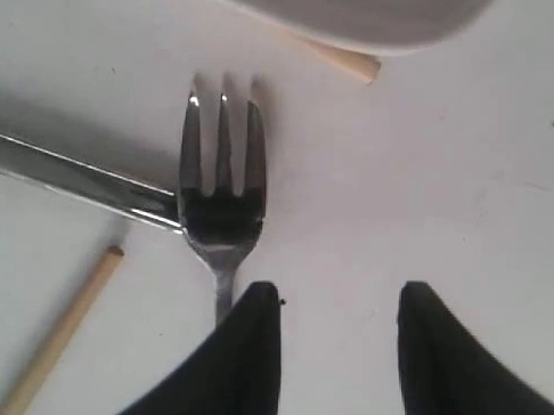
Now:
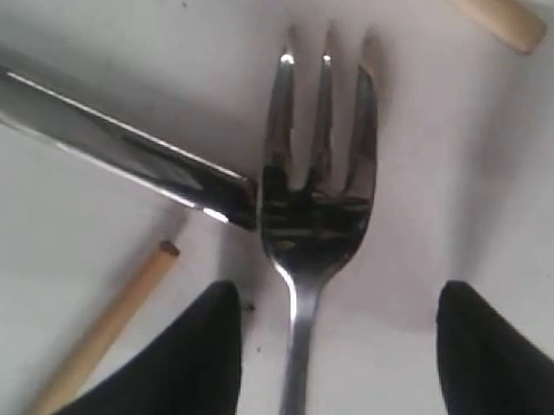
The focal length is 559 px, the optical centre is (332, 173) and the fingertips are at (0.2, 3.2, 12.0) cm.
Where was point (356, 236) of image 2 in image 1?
[252, 227]
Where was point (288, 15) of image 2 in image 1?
[193, 68]
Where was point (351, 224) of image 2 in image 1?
[251, 219]
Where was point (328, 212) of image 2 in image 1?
[233, 212]
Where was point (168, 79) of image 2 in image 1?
[103, 123]
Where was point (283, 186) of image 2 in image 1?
[198, 195]
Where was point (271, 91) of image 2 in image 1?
[184, 126]
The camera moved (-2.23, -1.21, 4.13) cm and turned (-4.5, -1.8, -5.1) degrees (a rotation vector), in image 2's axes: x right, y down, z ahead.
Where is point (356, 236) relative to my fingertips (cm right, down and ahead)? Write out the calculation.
In image 1: (252, 227)
Lens distortion: small
Without the rotation = (252, 227) rotated by (4.5, 1.8, 5.1) degrees = (268, 176)
Parallax in x = 268 - 356 = -88 px
Pixels from centre = 268 - 332 = -64 px
Depth = (focal length · move right - pixels from centre · move ahead) / parallax = (559 · (-2.23) - (-64) · 4.13) / (-88) = (-1246.57 - (-264.32)) / (-88) = -982.25 / (-88) = 11.2 cm
Right of the camera = (x - centre x) · depth / focal length = (356 - 332) · 11.2 / 559 = 0.5 cm
Down from the camera = (y - centre y) · depth / focal length = (236 - 173) · 11.2 / 559 = 1.3 cm
From the fingertips = (right, down, depth) - fingertips = (0.5, 1.3, 11.2) - (0.2, 3.2, 12.0) = (0.3, -1.9, -0.8) cm
Is that point where the fingertips would close? no
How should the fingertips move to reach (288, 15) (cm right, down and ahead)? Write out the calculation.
In image 1: (193, 68)
Lens distortion: small
Without the rotation = (193, 68) rotated by (4.5, 1.8, 5.1) degrees = (221, 11)
Parallax in x = 221 - 288 = -67 px
Pixels from centre = 221 - 332 = -111 px
Depth = (focal length · move right - pixels from centre · move ahead) / parallax = (559 · (-2.23) - (-111) · 4.13) / (-67) = (-1246.57 - (-458.43)) / (-67) = -788.14 / (-67) = 11.8 cm
Right of the camera = (x - centre x) · depth / focal length = (288 - 332) · 11.8 / 559 = -0.9 cm
Down from the camera = (y - centre y) · depth / focal length = (15 - 173) · 11.8 / 559 = -3.3 cm
From the fingertips = (right, down, depth) - fingertips = (-0.9, -3.3, 11.8) - (0.2, 3.2, 12.0) = (-1.1, -6.5, -0.2) cm
Is that point where the fingertips would close? no
